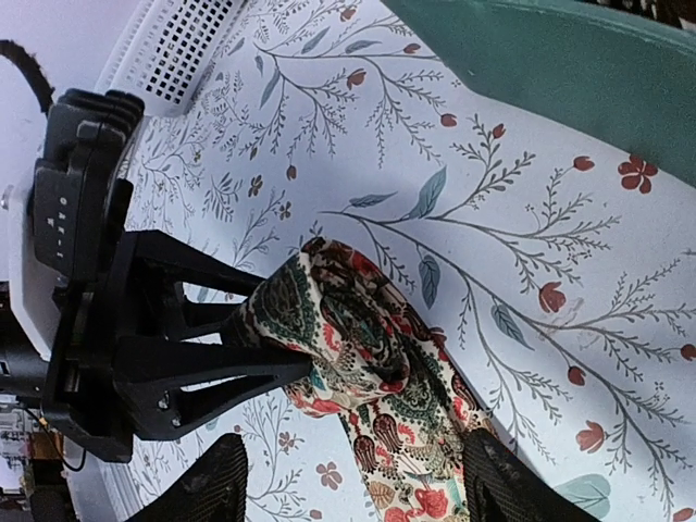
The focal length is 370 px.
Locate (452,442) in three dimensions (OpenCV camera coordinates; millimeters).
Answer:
(41, 72, 130)

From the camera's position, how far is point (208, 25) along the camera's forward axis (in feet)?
1.155

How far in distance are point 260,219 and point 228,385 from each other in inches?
5.07

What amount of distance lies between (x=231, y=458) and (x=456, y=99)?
0.580 feet

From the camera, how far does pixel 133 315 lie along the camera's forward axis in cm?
13.5

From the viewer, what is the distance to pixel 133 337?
116 mm

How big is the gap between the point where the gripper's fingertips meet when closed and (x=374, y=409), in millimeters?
65

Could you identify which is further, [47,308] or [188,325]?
[188,325]

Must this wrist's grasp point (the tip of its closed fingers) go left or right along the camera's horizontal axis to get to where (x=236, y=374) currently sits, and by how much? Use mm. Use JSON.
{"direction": "left", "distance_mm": 45}

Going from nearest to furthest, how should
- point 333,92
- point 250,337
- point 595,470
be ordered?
point 595,470
point 250,337
point 333,92

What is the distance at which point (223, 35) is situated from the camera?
37.8 centimetres

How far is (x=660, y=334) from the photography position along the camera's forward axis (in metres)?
0.096

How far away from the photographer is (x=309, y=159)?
0.752 ft

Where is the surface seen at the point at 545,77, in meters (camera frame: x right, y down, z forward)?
(0.064, -0.059, 0.100)

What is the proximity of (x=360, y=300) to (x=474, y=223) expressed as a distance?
0.193 feet

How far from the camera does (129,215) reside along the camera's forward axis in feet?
1.527

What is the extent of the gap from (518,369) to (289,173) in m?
0.181

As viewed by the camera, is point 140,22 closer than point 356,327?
No

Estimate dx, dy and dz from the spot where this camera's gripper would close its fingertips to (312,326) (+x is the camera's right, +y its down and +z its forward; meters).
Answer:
(-0.015, -0.028, 0.038)

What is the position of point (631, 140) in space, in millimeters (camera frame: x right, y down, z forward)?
(100, -42, 101)

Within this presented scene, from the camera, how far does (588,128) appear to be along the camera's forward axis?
118 millimetres

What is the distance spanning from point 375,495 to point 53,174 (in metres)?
0.172

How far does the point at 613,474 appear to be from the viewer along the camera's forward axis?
0.094m

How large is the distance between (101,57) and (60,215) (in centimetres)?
60.4

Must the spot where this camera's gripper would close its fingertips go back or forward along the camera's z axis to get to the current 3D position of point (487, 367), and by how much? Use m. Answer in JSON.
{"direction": "forward", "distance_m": 0.043}

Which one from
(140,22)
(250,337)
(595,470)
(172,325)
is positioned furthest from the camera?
(140,22)

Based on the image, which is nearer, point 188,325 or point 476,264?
point 476,264
